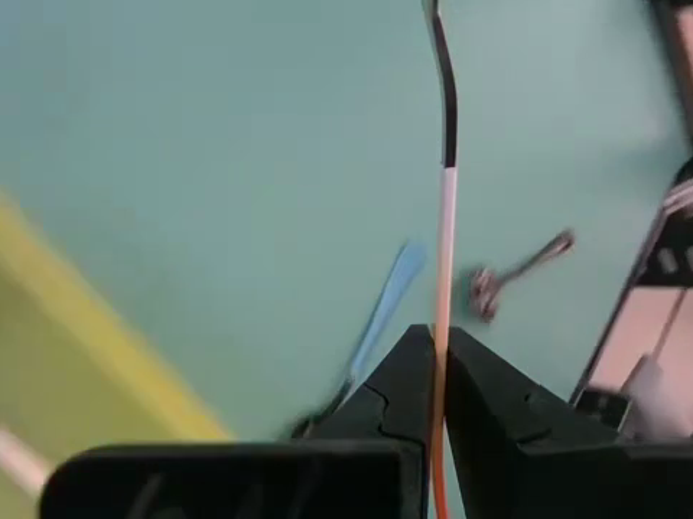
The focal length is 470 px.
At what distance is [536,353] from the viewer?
39.0cm

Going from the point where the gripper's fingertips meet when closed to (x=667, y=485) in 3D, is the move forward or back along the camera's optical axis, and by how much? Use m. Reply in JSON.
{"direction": "back", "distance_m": 0.075}

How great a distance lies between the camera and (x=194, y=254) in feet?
0.748

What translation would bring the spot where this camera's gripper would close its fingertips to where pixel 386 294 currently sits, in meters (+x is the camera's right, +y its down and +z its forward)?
(0.004, 0.002, 0.188)

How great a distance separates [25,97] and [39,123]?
1.0cm

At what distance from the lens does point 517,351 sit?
0.375m

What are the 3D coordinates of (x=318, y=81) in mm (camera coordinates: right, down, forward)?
(-16, -103, 274)

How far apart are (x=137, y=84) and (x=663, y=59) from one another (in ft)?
2.229

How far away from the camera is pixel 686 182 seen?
0.574 meters

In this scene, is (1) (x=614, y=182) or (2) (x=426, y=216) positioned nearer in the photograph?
(2) (x=426, y=216)

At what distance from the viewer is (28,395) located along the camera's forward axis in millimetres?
187

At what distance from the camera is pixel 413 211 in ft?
1.028

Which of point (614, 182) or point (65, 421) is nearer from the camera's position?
point (65, 421)

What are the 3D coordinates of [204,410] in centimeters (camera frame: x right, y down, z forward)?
(-6.6, 7.1, 22.6)

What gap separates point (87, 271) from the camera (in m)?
0.203

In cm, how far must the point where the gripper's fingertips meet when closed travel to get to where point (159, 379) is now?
15.3

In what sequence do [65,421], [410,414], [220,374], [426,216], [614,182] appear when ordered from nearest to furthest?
[410,414] → [65,421] → [220,374] → [426,216] → [614,182]

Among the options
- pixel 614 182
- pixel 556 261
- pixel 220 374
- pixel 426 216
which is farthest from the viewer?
pixel 614 182

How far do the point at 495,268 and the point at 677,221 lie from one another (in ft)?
1.551

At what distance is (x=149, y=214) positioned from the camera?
21.8 cm

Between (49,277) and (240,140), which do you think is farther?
(240,140)

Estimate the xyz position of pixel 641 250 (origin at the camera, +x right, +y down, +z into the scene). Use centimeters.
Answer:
(36.1, -1.2, 53.7)

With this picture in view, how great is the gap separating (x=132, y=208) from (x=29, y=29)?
7.7cm

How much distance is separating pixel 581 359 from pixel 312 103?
1.160 ft

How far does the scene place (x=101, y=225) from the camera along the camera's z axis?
0.678ft

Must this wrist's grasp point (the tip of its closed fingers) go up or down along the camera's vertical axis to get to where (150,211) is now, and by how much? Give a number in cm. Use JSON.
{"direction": "up", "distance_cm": 4.2}
